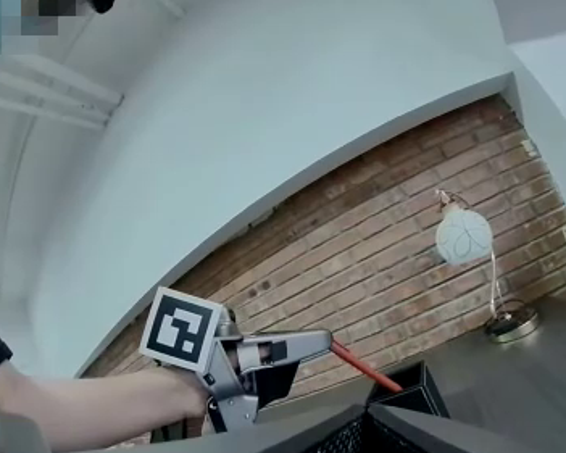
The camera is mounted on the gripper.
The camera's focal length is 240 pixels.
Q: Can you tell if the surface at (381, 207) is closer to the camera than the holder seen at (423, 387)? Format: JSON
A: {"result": false}
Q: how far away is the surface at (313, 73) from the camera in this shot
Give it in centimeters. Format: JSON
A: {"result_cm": 81.5}
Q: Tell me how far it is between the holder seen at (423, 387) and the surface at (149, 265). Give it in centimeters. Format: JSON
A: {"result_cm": 116.9}
